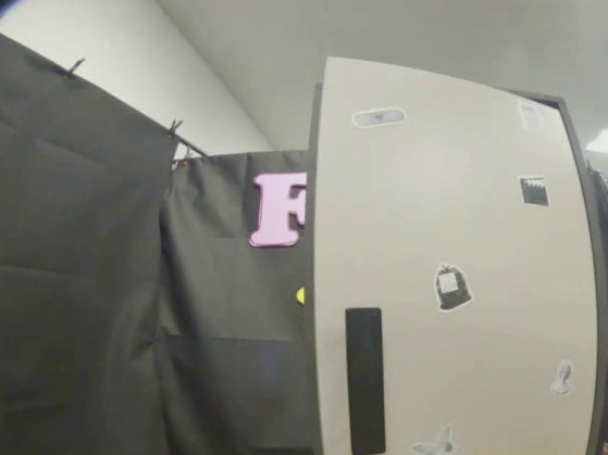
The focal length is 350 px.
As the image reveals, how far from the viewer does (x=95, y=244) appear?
0.907 m

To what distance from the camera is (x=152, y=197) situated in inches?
46.87

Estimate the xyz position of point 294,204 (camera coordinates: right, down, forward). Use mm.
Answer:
(-36, -92, 1233)

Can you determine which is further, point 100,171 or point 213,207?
point 213,207

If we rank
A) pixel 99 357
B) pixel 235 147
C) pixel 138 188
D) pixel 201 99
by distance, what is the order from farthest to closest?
pixel 235 147 > pixel 201 99 > pixel 138 188 > pixel 99 357

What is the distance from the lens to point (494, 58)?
1.890m

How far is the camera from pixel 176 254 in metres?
1.128

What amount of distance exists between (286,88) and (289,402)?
249.9 centimetres

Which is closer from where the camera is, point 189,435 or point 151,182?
point 189,435

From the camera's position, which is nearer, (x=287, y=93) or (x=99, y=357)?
(x=99, y=357)

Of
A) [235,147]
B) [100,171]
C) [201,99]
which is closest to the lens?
[100,171]

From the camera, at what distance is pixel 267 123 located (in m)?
3.089

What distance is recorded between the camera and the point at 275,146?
3458mm

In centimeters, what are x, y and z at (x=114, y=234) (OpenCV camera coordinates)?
(-60.2, -0.5, 98.8)

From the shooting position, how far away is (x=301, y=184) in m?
1.261

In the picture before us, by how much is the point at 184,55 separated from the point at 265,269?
192.1 cm

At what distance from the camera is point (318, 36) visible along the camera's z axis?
6.651 feet

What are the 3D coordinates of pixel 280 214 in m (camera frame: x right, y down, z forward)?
(-0.085, -0.053, 1.222)

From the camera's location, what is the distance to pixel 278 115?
2.952 m

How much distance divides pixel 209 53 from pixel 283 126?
1.127m

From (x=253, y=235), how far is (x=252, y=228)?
0.098ft

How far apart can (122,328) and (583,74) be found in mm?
3078

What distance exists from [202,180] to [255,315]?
63.0 centimetres
